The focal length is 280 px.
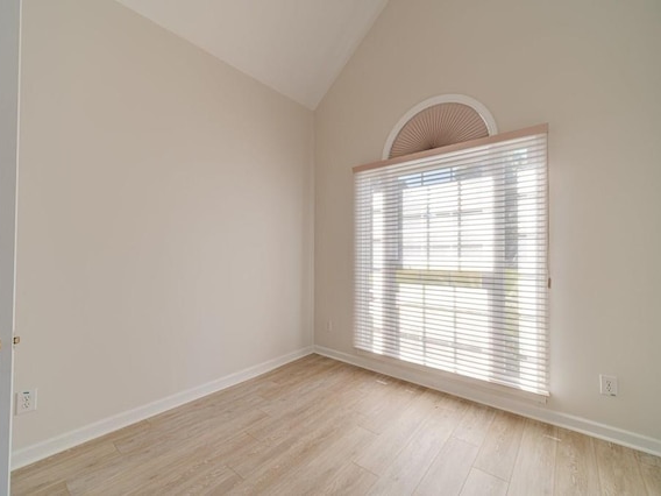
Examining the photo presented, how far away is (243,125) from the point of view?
2.77 meters

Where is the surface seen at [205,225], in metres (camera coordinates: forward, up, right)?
(2.47, 0.20, -1.09)

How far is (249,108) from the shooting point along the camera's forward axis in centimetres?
282

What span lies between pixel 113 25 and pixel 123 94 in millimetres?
463

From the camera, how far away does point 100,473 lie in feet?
5.14

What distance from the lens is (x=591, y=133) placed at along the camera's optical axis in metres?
1.94

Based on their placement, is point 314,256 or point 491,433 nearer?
point 491,433

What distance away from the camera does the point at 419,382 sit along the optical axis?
2643mm

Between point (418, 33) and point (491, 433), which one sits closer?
point (491, 433)

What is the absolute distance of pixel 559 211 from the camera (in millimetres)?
2032

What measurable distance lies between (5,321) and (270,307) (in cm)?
219

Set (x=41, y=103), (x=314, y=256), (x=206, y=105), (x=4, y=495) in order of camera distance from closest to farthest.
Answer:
(x=4, y=495) < (x=41, y=103) < (x=206, y=105) < (x=314, y=256)

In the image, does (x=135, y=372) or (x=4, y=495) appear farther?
(x=135, y=372)

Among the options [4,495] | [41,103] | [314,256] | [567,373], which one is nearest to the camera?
[4,495]

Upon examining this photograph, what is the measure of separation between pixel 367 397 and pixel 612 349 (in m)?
1.73

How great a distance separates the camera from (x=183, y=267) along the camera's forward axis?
2.33 m

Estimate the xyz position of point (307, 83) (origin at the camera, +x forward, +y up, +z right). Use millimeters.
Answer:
(3229, 1871, -262)

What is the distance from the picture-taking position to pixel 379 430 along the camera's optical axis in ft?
6.52

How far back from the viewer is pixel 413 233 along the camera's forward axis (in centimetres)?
268

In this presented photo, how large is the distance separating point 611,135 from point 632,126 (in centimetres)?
10

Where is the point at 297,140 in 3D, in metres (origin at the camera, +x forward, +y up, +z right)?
(3.33, 1.26, -0.39)

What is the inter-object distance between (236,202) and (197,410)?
1.79 meters

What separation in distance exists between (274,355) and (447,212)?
2251 millimetres
